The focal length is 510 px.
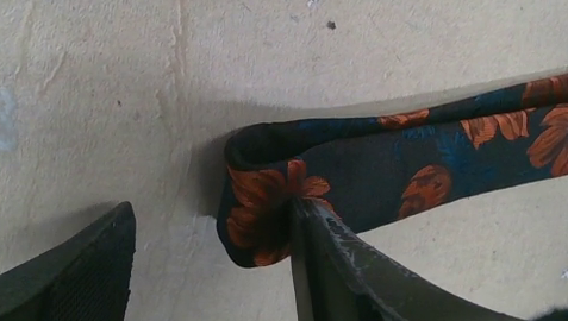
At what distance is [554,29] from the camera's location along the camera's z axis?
199 mm

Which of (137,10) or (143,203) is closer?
(137,10)

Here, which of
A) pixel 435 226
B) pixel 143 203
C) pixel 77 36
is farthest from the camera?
pixel 435 226

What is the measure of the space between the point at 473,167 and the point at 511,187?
0.137ft

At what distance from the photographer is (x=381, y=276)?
0.094m

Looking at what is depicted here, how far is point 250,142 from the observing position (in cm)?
16.0

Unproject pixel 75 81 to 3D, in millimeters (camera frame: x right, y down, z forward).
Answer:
(-57, -22, 136)

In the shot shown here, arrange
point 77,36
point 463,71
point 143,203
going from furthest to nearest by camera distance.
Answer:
1. point 463,71
2. point 143,203
3. point 77,36

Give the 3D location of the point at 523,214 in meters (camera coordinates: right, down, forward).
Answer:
(0.102, 0.023, 0.228)

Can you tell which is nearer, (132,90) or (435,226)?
(132,90)

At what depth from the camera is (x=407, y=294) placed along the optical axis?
0.085 meters

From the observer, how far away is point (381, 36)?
6.67 inches

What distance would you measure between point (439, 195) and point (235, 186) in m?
0.080

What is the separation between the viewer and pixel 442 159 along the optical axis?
181 mm

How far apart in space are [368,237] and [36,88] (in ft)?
0.418

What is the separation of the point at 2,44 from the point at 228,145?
6.9 cm

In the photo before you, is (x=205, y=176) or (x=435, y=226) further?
(x=435, y=226)

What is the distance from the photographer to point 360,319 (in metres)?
0.085

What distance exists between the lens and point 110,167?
0.486 ft

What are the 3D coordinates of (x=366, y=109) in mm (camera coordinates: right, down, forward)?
(28, -18, 177)

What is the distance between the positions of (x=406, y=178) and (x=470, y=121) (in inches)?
1.33

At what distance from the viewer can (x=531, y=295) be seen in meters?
0.250
